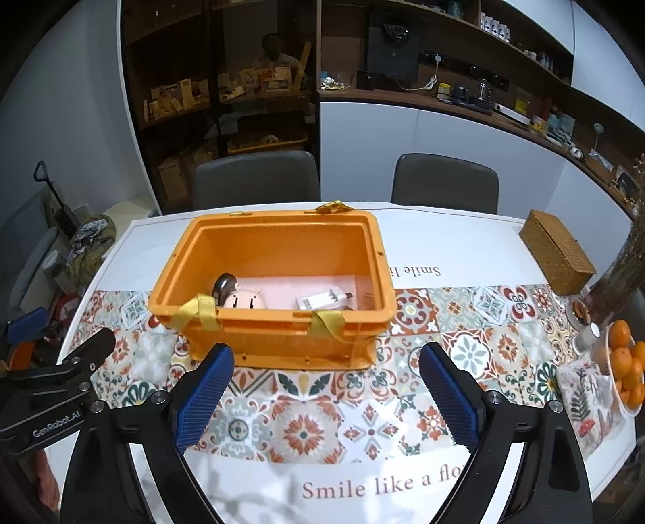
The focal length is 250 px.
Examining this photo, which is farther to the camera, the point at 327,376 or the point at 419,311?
the point at 419,311

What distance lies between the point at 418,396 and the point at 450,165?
2.038ft

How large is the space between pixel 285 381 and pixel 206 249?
0.247m

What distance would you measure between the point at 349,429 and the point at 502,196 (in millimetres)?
1422

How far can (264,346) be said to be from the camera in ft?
1.030

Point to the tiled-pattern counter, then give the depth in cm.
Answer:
(363, 427), 29.2 cm

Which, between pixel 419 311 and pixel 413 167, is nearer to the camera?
pixel 419 311

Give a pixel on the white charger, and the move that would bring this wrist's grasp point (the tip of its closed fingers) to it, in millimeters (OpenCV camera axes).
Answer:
(322, 300), offset (-7, 0, 263)

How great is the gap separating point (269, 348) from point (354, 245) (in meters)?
0.206

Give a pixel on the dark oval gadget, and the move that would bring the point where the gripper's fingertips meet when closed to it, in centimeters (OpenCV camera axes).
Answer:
(223,287), offset (-16.6, -2.1, 24.6)

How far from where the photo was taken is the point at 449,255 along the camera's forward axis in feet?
1.701

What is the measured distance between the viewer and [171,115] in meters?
0.763

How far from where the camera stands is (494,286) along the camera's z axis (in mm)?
459

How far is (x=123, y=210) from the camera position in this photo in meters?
1.168

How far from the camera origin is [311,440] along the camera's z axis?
280 millimetres

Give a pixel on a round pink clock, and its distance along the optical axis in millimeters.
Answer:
(244, 300), 372 millimeters

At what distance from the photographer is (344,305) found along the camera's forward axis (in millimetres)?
381

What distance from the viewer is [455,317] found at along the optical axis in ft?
1.340

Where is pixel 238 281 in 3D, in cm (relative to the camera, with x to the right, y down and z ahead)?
(-16.4, 0.7, 44.7)

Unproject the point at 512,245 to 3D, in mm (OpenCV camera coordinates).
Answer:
(528, -92, 558)

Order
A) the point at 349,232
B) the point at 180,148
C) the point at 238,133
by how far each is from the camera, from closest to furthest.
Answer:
the point at 349,232 < the point at 180,148 < the point at 238,133
